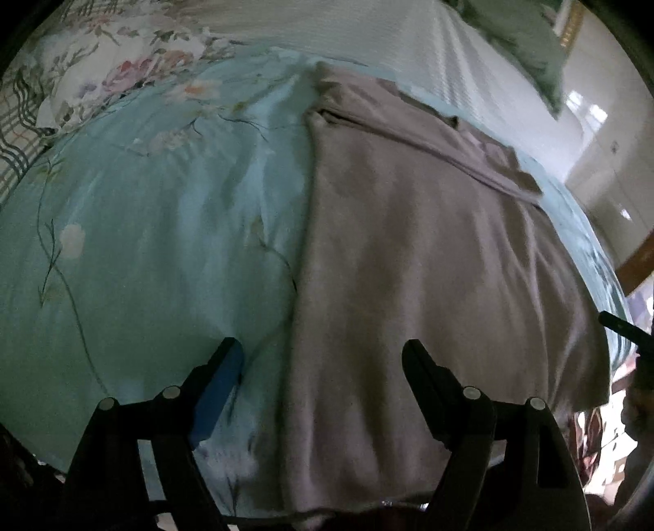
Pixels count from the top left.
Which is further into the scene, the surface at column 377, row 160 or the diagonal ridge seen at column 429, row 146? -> the diagonal ridge seen at column 429, row 146
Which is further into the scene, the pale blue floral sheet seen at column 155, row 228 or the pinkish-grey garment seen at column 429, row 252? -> the pinkish-grey garment
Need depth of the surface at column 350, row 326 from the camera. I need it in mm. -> roughly 143 mm
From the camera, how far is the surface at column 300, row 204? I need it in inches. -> roughly 7.3 in
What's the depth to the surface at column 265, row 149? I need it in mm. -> roughly 216 mm
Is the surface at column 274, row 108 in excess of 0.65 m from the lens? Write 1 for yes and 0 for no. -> 0
